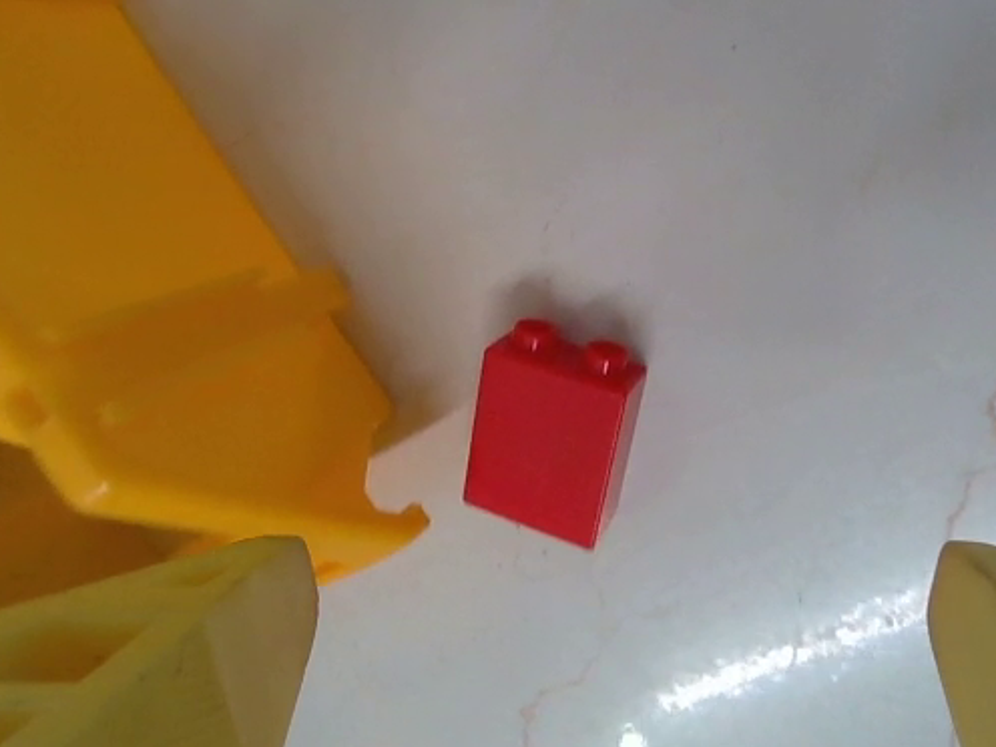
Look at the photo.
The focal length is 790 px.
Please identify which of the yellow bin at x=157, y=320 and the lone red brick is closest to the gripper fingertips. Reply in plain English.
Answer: It's the lone red brick.
